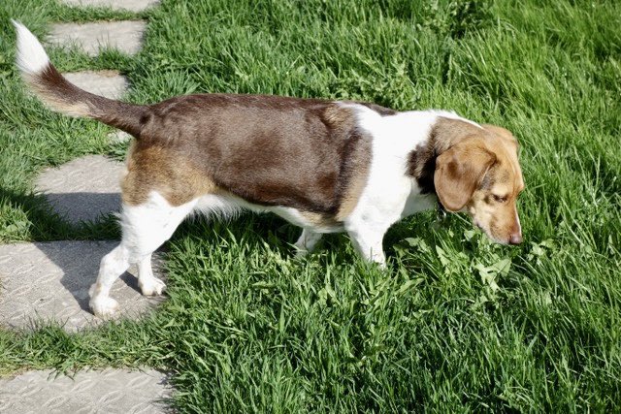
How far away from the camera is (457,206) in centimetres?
379

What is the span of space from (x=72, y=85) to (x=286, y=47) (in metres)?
2.37

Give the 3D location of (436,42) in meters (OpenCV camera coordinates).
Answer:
(0.95, -1.25, 5.84)

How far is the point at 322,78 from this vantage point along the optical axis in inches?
220

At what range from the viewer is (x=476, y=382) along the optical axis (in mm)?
3324

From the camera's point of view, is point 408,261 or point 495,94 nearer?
point 408,261

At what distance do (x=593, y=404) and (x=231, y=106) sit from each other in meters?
2.18

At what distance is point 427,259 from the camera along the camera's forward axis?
413 centimetres

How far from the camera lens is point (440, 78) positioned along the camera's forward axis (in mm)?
5641

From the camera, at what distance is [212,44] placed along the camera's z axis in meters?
5.99

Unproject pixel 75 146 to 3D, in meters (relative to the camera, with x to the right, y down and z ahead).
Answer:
(-1.64, -0.42, 5.38)

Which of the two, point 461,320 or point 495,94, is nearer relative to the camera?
point 461,320

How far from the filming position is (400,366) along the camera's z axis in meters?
3.49

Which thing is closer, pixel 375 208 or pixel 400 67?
pixel 375 208

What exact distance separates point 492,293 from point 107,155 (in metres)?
2.89

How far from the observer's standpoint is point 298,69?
18.4 feet

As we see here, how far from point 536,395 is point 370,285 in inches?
40.1

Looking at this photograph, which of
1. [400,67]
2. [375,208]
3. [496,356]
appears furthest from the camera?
[400,67]

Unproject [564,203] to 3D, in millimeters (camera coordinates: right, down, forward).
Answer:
(1414, -22, 4309)

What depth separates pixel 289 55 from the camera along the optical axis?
5.84m

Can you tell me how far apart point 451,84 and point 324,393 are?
2.87 m

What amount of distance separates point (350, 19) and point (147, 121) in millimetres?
2842

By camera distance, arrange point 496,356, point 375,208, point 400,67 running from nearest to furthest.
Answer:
1. point 496,356
2. point 375,208
3. point 400,67
